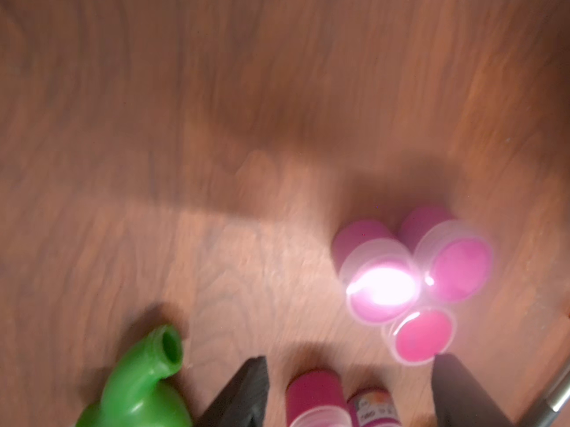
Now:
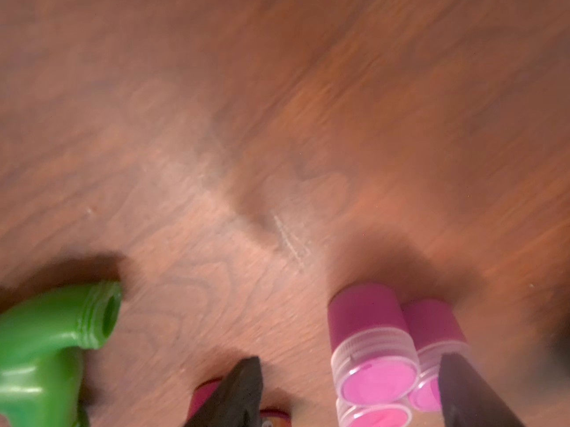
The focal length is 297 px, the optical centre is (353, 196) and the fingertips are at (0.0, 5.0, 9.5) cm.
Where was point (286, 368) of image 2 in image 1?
[344, 341]
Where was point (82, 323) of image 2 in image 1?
[152, 360]
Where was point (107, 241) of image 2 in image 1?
[144, 297]
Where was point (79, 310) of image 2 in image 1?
[146, 352]
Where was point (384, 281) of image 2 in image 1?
[363, 216]
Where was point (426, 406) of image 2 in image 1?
[462, 296]
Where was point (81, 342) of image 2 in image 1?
[158, 373]
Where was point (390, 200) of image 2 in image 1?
[309, 146]
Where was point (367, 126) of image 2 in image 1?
[247, 103]
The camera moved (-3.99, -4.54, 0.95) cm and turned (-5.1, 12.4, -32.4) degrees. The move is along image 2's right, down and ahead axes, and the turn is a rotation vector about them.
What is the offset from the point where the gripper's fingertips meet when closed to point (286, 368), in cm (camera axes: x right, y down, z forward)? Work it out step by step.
In image 1: (344, 341)
Lens distortion: small
With the camera's turn undone = (344, 341) rotated by (5.1, -12.4, 32.4) degrees = (211, 273)
Parallax in y = 273 - 368 = -95 px
Pixels from centre = 273 - 196 = 77 px
Depth = (focal length * move down - pixels from centre * move ahead) / parallax = (297 * (-4.54) - 77 * 0.95) / (-95) = (-1348.38 - 73.15) / (-95) = -1421.53 / (-95) = 15.0 cm
Right of the camera: about -3.3 cm
Down from the camera: about 8.2 cm
From the fingertips = (right, down, depth) - fingertips = (-3.3, 8.2, 15.0) - (0.0, 5.0, 9.5) = (-3.3, 3.2, 5.5) cm
If I closed now, would that point be between the fingertips? no
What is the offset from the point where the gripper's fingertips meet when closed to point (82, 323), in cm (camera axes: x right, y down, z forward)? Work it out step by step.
In image 1: (152, 360)
Lens distortion: small
With the camera's turn undone = (152, 360) rotated by (5.1, -12.4, 32.4) degrees = (-16, 185)
Parallax in y = 185 - 323 = -138 px
Pixels from centre = 185 - 196 = -11 px
Depth = (focal length * move down - pixels from centre * move ahead) / parallax = (297 * (-4.54) - (-11) * 0.95) / (-138) = (-1348.38 - (-10.45)) / (-138) = -1337.93 / (-138) = 9.7 cm
Right of the camera: about -8.9 cm
Down from the camera: about 3.9 cm
From the fingertips = (right, down, depth) - fingertips = (-8.9, 3.9, 9.7) - (0.0, 5.0, 9.5) = (-8.9, -1.1, 0.2) cm
If I closed now, would that point be between the fingertips? no
